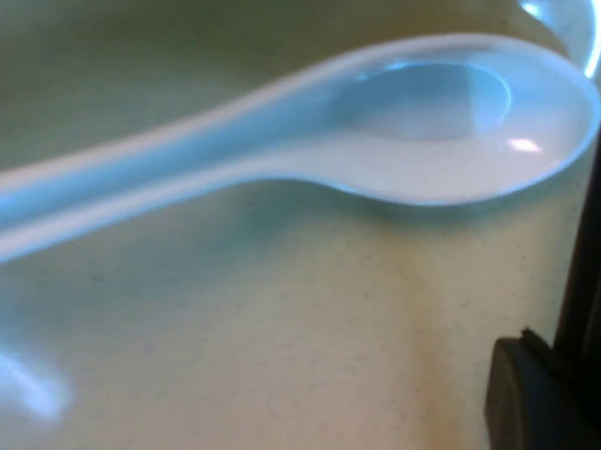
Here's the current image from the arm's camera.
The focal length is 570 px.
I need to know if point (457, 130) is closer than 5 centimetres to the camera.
nope

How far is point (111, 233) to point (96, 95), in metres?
0.035 metres

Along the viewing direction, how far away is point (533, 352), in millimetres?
100 millimetres

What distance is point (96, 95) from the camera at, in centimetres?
14.1 centimetres

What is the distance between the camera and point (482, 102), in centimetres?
12.9 centimetres

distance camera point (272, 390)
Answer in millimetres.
159 millimetres

